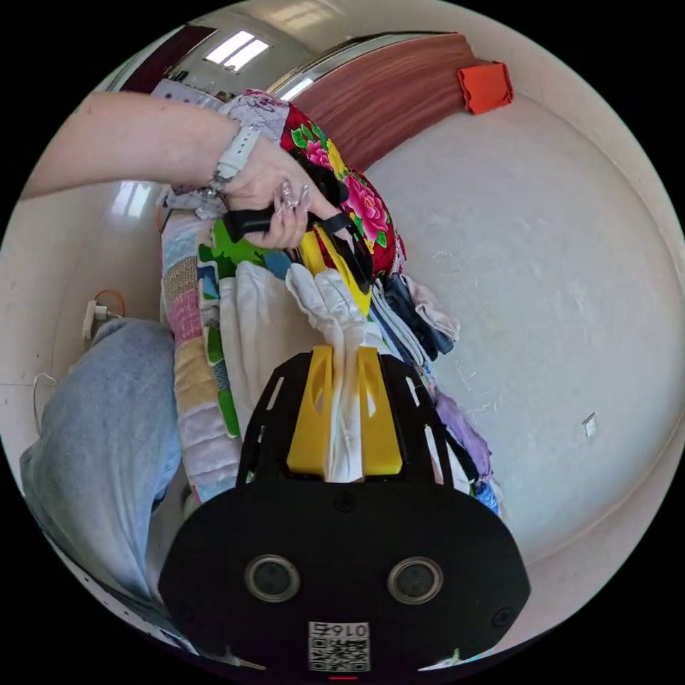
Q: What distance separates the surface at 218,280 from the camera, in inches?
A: 11.4 inches
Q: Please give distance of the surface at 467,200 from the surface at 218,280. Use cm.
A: 154.3 centimeters
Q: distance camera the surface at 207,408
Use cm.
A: 20.6 centimeters
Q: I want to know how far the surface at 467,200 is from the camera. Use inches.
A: 39.0 inches
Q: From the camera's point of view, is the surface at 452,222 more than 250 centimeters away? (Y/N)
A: N
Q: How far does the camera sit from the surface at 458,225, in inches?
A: 41.5 inches
